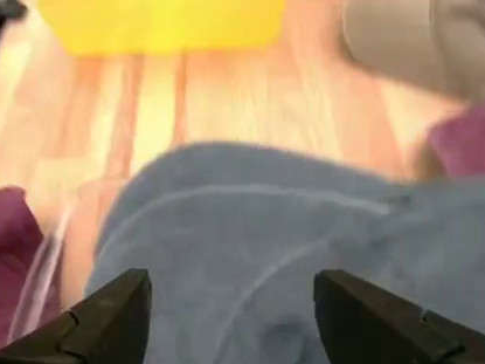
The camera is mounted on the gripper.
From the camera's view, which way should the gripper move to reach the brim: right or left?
right
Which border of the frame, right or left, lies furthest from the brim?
left
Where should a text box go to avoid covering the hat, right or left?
left
